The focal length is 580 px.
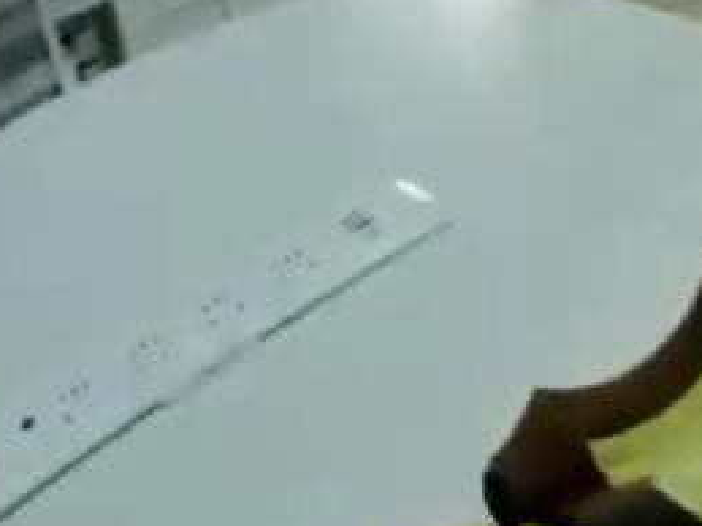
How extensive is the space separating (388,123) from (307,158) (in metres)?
0.064

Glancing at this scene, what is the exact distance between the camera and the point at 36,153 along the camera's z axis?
0.521 metres

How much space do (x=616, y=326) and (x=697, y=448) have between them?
77 mm

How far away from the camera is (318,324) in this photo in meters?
0.251

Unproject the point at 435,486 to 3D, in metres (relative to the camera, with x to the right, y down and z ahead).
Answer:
(0.025, 0.074, 0.179)

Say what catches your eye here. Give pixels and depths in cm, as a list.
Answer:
- large round white worktop (294, 164): 37.0 cm

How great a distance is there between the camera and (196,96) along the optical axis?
521 mm

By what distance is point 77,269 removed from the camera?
0.332 meters

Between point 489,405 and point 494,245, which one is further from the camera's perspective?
point 494,245

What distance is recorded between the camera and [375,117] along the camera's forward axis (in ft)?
1.322

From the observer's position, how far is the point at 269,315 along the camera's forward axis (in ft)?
0.860

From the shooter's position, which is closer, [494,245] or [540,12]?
[494,245]

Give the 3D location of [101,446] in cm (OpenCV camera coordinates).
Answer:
(-11.1, 7.4, 22.2)

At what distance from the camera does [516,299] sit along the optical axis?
23.7 cm

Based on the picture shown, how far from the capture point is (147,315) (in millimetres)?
281

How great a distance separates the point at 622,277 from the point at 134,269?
258 millimetres

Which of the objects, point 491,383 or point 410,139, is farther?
point 410,139

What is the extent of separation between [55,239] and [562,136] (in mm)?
349
